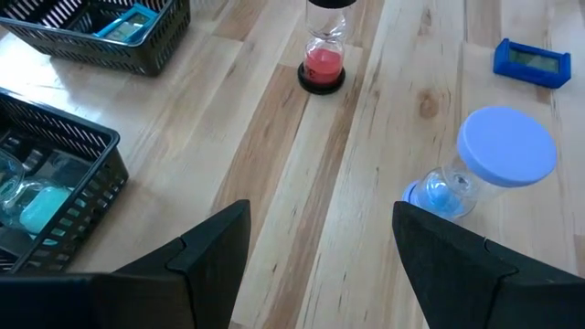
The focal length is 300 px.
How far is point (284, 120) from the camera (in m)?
0.272
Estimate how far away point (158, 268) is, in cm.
6.0
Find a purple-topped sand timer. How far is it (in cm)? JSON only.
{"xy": [503, 159], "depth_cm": 14.1}
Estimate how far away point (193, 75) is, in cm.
29.6
